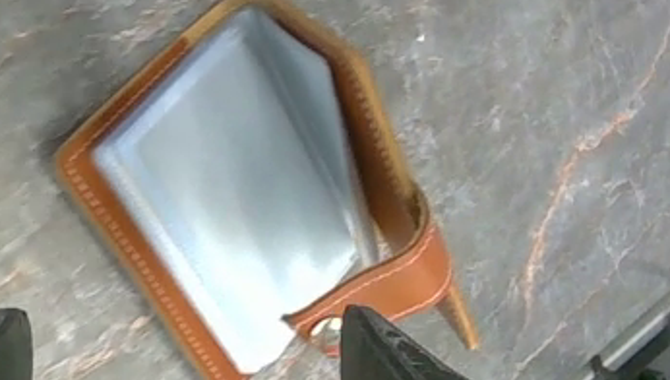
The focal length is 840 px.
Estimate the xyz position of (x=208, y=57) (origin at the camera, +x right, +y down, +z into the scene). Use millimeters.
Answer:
(-38, -39, 248)

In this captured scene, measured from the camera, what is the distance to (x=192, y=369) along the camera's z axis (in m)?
0.265

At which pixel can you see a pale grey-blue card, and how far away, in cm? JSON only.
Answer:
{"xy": [231, 183], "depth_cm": 26.2}

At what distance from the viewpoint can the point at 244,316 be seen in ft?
0.877

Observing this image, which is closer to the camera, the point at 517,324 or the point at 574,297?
the point at 517,324

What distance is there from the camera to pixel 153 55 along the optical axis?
240 mm

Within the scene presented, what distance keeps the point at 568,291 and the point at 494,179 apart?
9.2 cm

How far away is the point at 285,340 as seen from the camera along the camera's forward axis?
28.3cm

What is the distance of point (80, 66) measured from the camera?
0.223 metres

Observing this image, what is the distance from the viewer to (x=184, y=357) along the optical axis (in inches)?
10.34

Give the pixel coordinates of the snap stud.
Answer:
[328, 334]

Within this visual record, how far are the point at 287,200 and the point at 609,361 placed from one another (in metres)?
0.266

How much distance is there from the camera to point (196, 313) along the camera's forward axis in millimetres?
253

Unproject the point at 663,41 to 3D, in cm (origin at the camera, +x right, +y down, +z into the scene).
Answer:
(16.4, -7.5, 46.4)

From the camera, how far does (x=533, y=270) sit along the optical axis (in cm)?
40.5

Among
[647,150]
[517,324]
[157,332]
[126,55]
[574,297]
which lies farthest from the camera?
[647,150]

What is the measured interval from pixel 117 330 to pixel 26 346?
10.7cm

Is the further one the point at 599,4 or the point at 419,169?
the point at 599,4

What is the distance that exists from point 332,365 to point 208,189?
96 millimetres
